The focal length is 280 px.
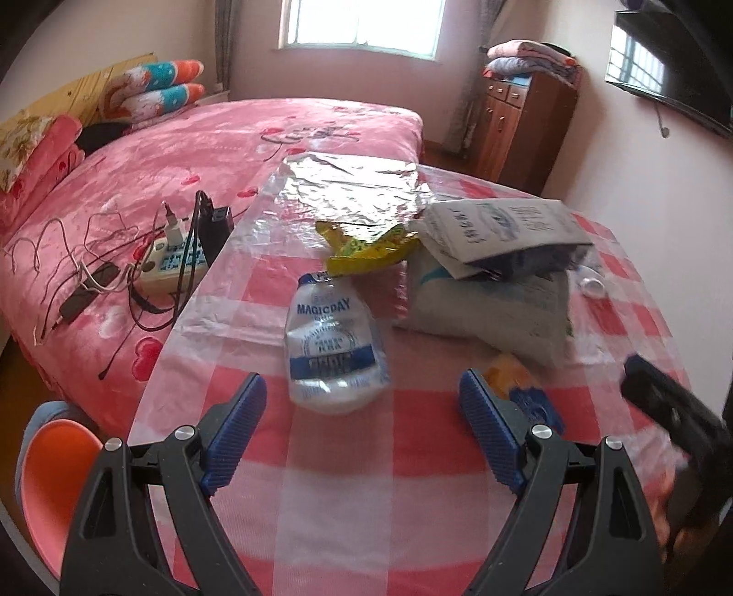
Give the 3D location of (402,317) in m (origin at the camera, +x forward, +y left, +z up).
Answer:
(0.187, -0.027, -0.013)

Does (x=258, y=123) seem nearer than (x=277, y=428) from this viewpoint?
No

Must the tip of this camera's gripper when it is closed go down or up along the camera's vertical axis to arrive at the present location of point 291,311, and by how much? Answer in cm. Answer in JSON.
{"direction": "up", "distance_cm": 2.7}

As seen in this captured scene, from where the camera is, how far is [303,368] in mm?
145

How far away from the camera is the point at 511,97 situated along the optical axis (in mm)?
1145

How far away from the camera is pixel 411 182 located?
0.358 m

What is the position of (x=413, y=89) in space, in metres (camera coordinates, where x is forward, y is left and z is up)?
(1.912, -0.445, 1.820)

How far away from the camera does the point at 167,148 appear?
71.3 cm

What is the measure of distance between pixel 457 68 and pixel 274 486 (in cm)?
271.2

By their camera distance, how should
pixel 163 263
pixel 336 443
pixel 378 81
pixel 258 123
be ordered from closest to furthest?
pixel 336 443, pixel 163 263, pixel 258 123, pixel 378 81

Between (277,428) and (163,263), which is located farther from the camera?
(163,263)

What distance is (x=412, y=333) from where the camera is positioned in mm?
191

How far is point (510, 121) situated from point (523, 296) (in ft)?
5.293

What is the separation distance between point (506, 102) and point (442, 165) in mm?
792

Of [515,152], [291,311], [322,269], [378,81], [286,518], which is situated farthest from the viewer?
[378,81]

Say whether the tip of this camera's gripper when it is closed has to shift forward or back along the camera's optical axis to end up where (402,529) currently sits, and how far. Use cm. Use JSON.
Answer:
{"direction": "back", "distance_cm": 2.4}

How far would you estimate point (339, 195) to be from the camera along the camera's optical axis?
310 millimetres

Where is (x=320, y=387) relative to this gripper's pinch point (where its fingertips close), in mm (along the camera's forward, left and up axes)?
(9, 21, -11)

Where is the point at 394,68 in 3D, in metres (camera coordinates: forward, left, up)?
(1.793, -0.274, 1.970)

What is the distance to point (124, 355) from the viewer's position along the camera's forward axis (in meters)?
0.231

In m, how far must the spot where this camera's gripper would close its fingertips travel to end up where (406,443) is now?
0.052

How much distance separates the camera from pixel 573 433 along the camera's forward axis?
142 millimetres

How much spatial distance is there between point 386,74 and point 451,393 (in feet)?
8.524

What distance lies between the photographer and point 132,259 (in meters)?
0.353

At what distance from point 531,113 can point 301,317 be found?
1.608m

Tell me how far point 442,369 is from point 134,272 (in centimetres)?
44.6

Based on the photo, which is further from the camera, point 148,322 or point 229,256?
point 148,322
